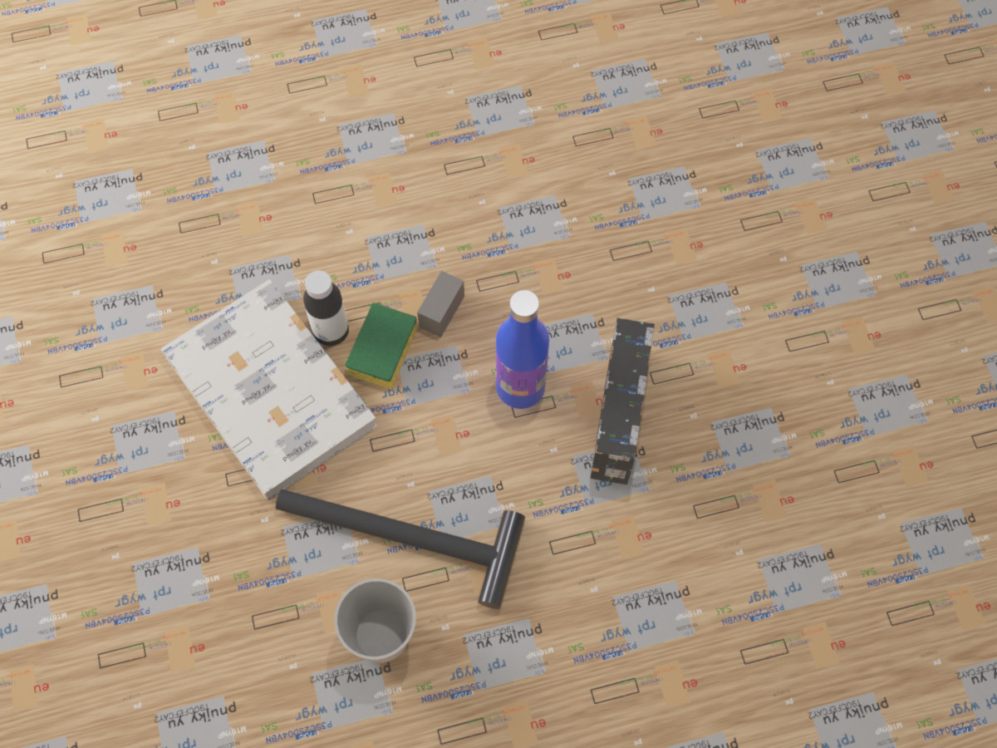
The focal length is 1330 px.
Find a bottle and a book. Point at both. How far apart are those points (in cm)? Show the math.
Bottle: pixel (522, 353), depth: about 146.8 cm
Book: pixel (269, 389), depth: about 158.7 cm
Difference in the image plane: about 30.2 cm
Depth difference = 158.7 - 146.8 = 11.9 cm
Straight-line distance = sqrt(difference in the image plane^2 + depth difference^2) = sqrt(30.2^2 + 11.9^2) = 32.5 cm
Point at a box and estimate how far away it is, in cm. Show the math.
Location: (622, 401)
Opposite edges: (610, 481), (636, 321)
Apparent span = sqrt((636 - 610)^2 + (481 - 321)^2) = 162 px
Physical span: about 18.9 cm
Distance = focal length * physical span / apparent span = 1330 * 18.9 / 162 = 155.2 cm
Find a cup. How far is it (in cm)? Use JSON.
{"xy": [375, 619], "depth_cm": 150.3}
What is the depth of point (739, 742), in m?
1.46
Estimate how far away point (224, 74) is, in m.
1.79
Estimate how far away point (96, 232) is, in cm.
170.1
